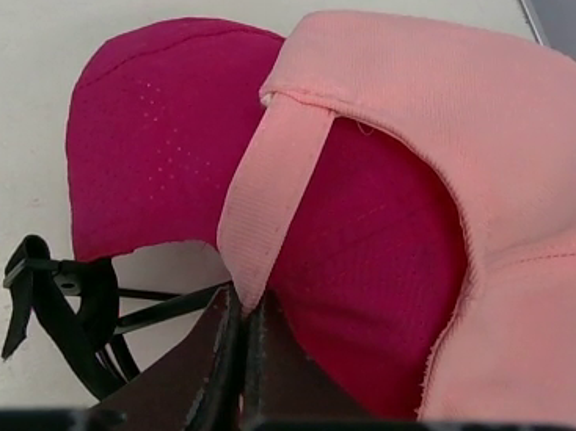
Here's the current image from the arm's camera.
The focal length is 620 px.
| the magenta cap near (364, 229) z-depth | 0.153 m |
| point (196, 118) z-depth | 0.182 m |
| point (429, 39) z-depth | 0.175 m |
